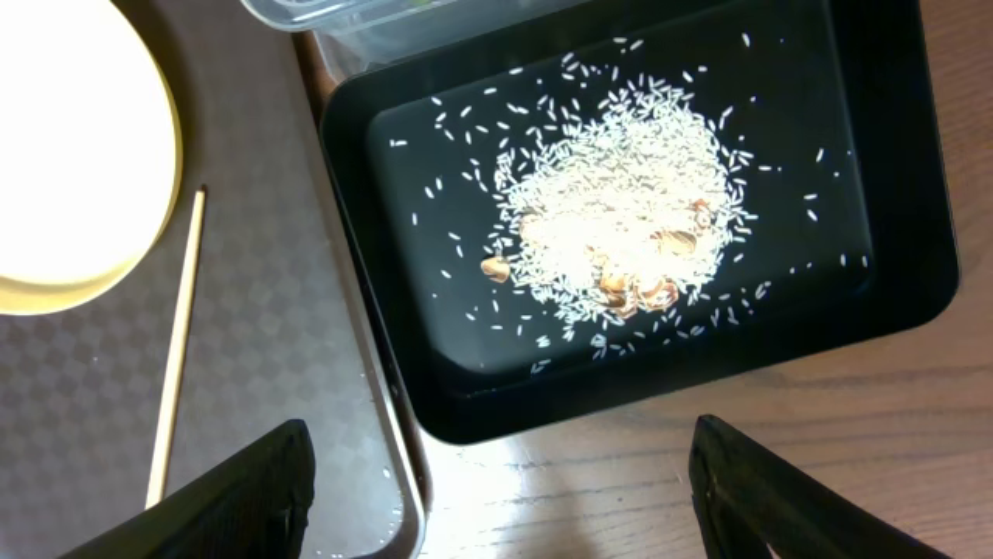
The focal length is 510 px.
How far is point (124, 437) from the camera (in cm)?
30.4
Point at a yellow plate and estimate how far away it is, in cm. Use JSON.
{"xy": [90, 149], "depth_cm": 27.2}
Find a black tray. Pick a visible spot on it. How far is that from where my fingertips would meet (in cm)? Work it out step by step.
Where the fingertips would meet: at (490, 462), depth ≈ 9.5 cm
Black tray: at (829, 67), depth ≈ 25.9 cm
Ahead = object depth - fingertip depth = 25.9 - 9.5 = 16.4 cm
Right of the fingertips ≈ 17.6 cm
Down from the fingertips ≈ -14.4 cm
Straight-line distance = √(ahead² + right² + down²) = √(16.4² + 17.6² + (-14.4)²) = 28.0 cm
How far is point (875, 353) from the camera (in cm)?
28.6
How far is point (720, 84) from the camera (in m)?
0.261
